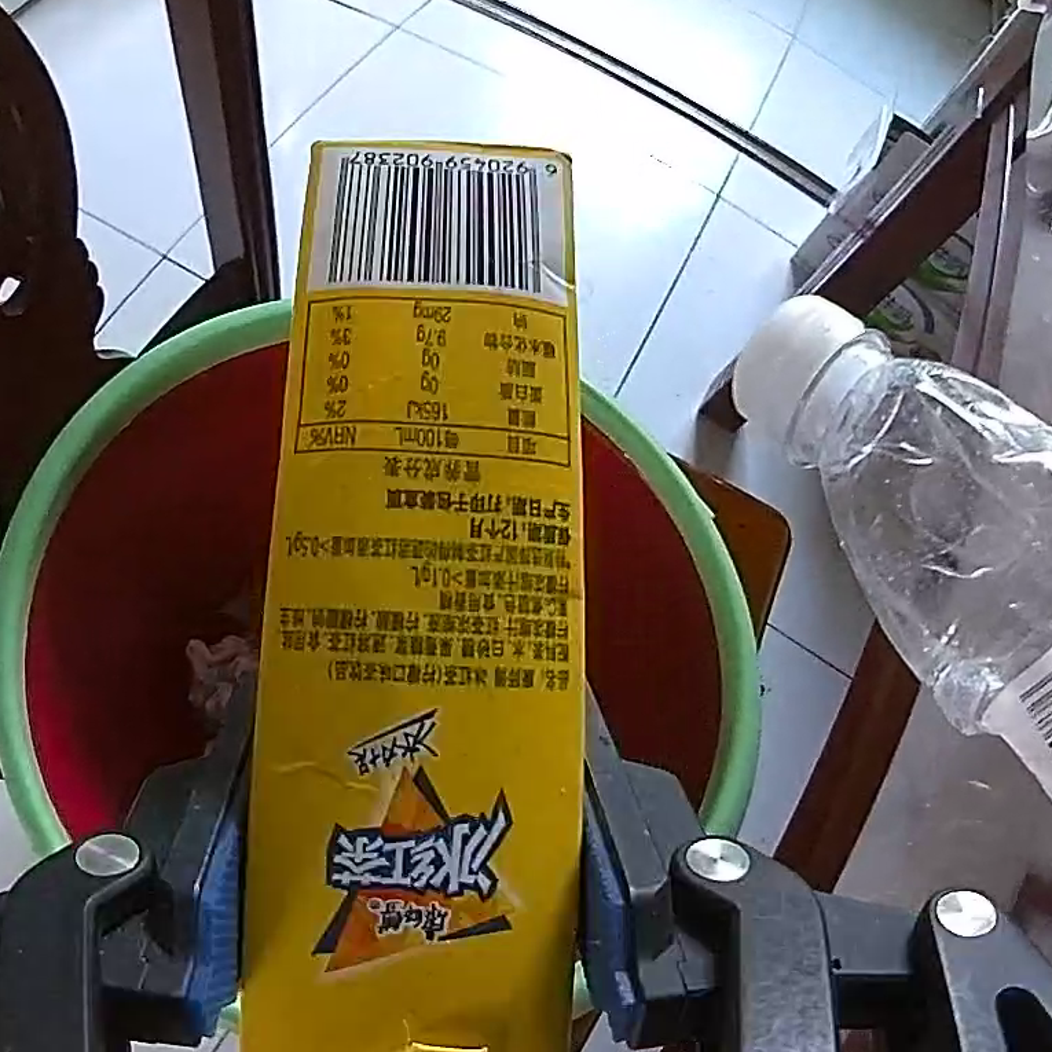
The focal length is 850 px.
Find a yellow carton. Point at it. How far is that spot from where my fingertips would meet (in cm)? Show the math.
Where the fingertips would meet: pixel (401, 696), depth ≈ 13.1 cm
Yellow carton: pixel (420, 667), depth ≈ 8.7 cm
Ahead = object depth - fingertip depth = 8.7 - 13.1 = -4.4 cm
Right of the fingertips ≈ 0.2 cm
Down from the fingertips ≈ -1.5 cm
Total distance = sqrt(ahead^2 + right^2 + down^2) = sqrt((-4.4)^2 + 0.2^2 + (-1.5)^2) = 4.7 cm
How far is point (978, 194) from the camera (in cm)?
58.0
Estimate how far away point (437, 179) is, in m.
0.105
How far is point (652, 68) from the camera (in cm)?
132.0
